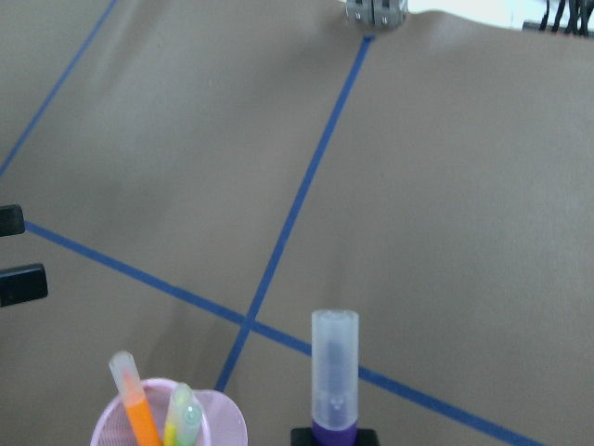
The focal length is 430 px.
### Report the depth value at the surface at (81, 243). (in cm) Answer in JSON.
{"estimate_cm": 50.2}

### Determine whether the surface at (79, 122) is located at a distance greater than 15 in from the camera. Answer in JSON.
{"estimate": true}

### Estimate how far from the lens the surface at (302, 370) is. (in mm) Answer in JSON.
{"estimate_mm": 394}

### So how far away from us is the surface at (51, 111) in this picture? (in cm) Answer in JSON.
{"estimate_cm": 60.9}

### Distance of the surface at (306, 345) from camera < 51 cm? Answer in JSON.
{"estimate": true}

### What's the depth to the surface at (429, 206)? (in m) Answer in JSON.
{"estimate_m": 0.434}

